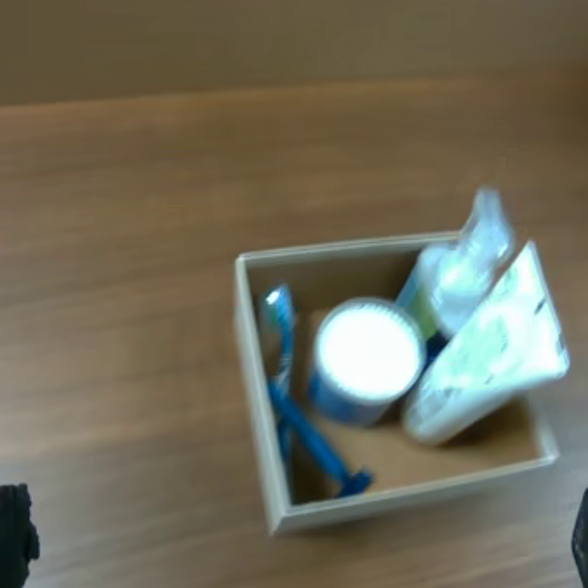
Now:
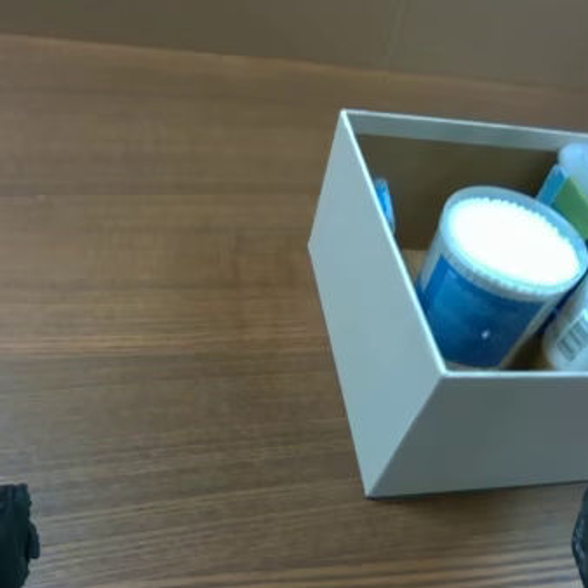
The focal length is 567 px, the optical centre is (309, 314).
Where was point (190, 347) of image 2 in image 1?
[150, 430]
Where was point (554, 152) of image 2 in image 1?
[416, 252]
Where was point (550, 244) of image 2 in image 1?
[399, 347]
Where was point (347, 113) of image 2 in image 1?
[242, 260]
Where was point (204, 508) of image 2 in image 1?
[167, 554]
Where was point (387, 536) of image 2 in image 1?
[284, 560]
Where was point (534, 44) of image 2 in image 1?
[455, 43]
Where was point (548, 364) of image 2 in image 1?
[404, 425]
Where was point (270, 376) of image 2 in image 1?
[207, 447]
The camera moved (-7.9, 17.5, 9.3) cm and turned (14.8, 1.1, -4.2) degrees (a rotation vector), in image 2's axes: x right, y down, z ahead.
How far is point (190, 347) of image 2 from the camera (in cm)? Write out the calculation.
In image 1: (150, 430)
Lens distortion: small
With the camera's turn undone = (150, 430) rotated by (-14.8, -1.1, 4.2) degrees = (109, 582)
Disparity in y = 582 - 347 = 235 px
Pixels from centre = 582 - 314 = 268 px
Depth = (focal length · move down - pixels from centre · move ahead) / disparity = (567 · 17.5 - 268 · 9.3) / 235 = (9922.5 - 2492.4) / 235 = 7430.1 / 235 = 31.6 cm
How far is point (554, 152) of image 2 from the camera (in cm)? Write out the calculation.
In image 1: (416, 252)
Lens distortion: small
With the camera's turn undone = (416, 252) rotated by (-14.8, -1.1, 4.2) degrees = (404, 407)
Disparity in y = 407 - 152 = 255 px
Pixels from centre = 407 - 314 = 93 px
Depth = (focal length · move down - pixels from centre · move ahead) / disparity = (567 · 17.5 - 93 · 9.3) / 255 = (9922.5 - 864.9) / 255 = 9057.6 / 255 = 35.5 cm
